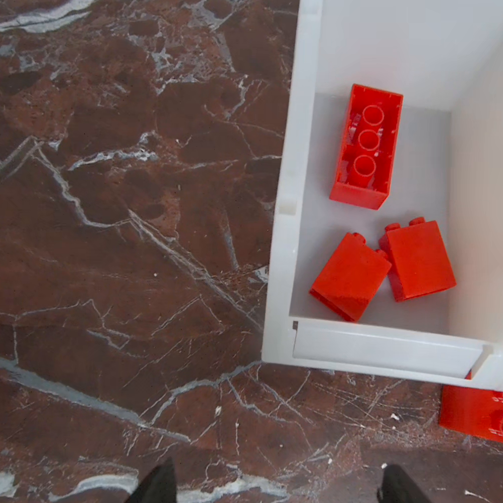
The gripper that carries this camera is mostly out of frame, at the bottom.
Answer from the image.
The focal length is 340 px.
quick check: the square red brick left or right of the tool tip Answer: Right.
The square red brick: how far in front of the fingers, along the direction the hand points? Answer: 7.1 centimetres.
